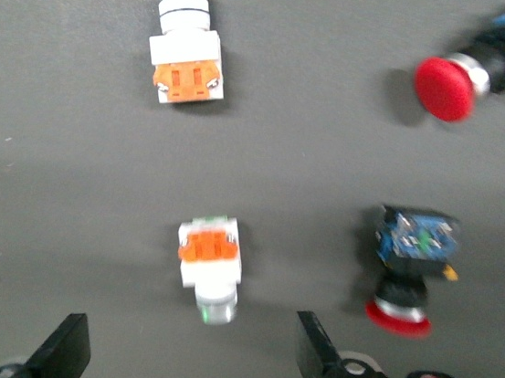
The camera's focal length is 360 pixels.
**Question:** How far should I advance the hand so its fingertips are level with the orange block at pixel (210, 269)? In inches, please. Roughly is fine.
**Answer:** 2 in.

